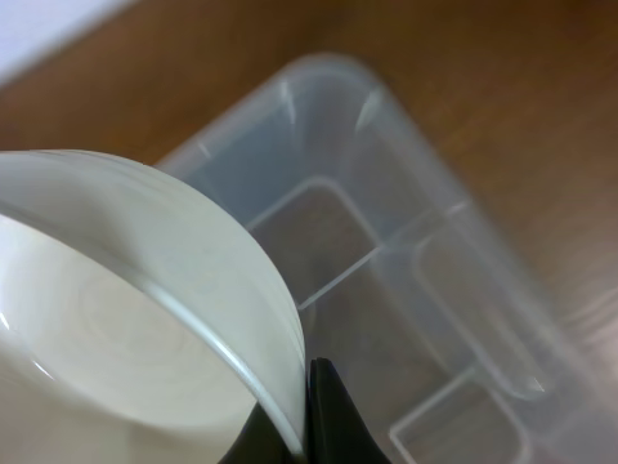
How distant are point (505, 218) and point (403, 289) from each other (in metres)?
0.090

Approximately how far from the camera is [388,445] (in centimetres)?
28.6

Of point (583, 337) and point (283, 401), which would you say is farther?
point (583, 337)

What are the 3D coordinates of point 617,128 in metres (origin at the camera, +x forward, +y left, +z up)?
(0.306, -0.228, 0.077)

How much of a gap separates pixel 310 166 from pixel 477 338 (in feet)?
0.557

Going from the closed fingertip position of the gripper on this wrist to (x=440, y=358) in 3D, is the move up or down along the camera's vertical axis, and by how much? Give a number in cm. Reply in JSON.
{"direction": "down", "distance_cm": 5.5}

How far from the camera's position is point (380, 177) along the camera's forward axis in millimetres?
308

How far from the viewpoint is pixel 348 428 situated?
6.3 centimetres

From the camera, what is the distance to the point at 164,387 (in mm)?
132

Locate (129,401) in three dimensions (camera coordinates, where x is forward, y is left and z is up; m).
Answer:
(0.134, 0.058, -0.055)

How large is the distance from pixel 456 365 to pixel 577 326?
0.294 ft

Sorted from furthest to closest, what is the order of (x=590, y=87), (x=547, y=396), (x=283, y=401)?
(x=590, y=87), (x=547, y=396), (x=283, y=401)

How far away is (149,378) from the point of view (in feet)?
0.433

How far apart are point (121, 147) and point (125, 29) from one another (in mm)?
97

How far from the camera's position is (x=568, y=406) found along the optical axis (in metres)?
0.285

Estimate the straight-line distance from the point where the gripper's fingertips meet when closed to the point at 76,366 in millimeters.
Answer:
82

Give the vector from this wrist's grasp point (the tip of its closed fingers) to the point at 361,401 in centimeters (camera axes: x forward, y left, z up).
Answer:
(19.5, -3.7, -8.4)

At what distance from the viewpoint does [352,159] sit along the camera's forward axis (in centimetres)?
31.0

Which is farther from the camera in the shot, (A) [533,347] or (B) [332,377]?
(A) [533,347]

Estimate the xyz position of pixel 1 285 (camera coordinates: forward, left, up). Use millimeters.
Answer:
(123, 91, -16)

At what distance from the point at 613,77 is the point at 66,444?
397 millimetres

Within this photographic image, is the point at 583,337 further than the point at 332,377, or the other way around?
the point at 583,337

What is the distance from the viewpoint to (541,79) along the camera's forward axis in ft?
1.023

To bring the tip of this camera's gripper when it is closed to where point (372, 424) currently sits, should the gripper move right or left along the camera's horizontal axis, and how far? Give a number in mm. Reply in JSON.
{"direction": "right", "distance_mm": 45}

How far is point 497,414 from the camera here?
286mm

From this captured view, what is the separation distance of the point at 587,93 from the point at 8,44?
0.436 meters

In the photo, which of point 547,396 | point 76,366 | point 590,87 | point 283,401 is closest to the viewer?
point 283,401
